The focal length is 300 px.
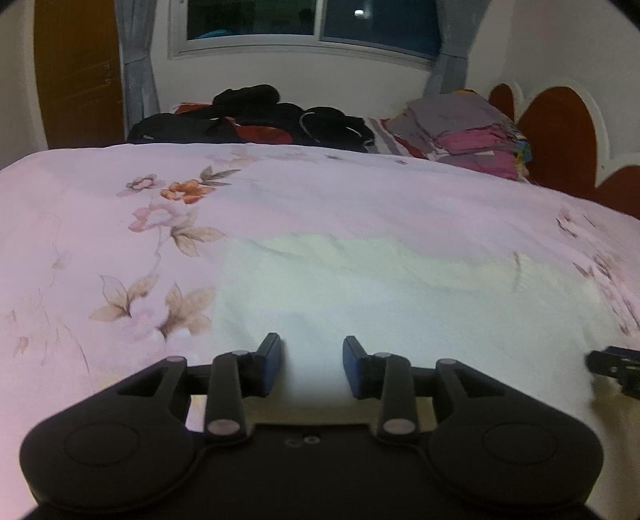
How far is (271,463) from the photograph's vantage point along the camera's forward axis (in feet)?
0.164

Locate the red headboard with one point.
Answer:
(556,140)

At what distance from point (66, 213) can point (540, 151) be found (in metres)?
1.745

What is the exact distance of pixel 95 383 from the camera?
0.457ft

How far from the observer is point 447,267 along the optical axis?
24.8cm

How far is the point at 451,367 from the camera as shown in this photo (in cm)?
9.5

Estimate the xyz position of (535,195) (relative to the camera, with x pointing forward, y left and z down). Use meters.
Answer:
(0.411, -0.399, -0.135)

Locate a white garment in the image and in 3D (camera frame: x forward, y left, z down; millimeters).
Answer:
(360,288), at (218, -35, 13)

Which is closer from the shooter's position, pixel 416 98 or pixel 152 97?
pixel 152 97

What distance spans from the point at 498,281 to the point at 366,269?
0.132m

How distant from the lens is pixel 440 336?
0.191 metres

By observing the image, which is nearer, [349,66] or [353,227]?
[353,227]

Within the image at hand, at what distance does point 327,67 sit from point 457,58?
81.9cm

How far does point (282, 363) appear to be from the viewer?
0.550ft

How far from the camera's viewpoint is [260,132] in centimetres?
99.9

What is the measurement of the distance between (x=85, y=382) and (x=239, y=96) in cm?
135.4

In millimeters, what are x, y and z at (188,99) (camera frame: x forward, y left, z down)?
(1496, 770, -1055)

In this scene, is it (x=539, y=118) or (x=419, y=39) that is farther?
(x=419, y=39)

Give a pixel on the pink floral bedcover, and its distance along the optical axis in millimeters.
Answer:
(119, 223), 247 millimeters

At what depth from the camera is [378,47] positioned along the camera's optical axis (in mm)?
1395
